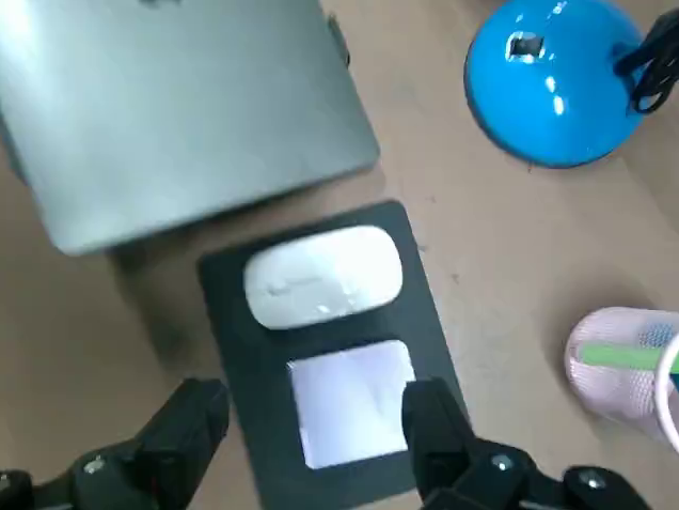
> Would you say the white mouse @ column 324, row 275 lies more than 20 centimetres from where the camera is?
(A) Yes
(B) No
(A) Yes
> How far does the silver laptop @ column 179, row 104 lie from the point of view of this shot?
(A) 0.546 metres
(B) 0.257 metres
(B) 0.257 metres
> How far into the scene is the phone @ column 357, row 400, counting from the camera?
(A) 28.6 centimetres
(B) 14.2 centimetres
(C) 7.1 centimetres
(A) 28.6 centimetres
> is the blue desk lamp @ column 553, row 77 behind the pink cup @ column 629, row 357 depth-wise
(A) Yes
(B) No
(A) Yes
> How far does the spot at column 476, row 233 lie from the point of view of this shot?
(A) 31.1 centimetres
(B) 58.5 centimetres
(A) 31.1 centimetres
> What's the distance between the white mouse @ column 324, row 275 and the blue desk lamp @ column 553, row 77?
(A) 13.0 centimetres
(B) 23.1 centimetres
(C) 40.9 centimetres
(B) 23.1 centimetres
